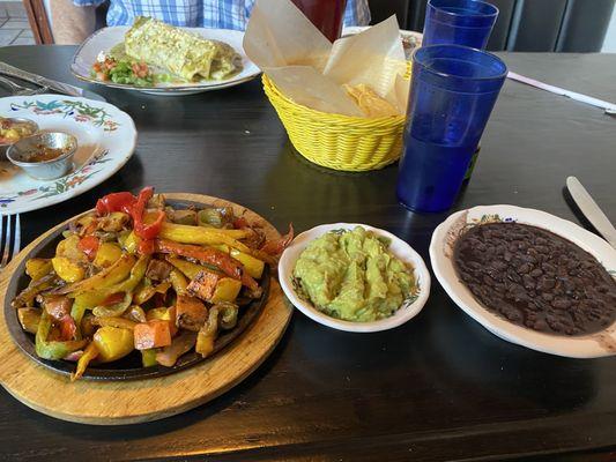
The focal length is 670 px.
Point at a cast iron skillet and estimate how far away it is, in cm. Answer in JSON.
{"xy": [134, 357], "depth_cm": 51.0}
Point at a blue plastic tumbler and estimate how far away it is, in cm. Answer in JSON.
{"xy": [445, 121], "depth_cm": 63.0}
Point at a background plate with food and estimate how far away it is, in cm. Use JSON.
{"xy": [163, 59], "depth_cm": 91.3}
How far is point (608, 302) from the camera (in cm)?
53.7
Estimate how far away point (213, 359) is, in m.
0.510
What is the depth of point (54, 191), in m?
0.651
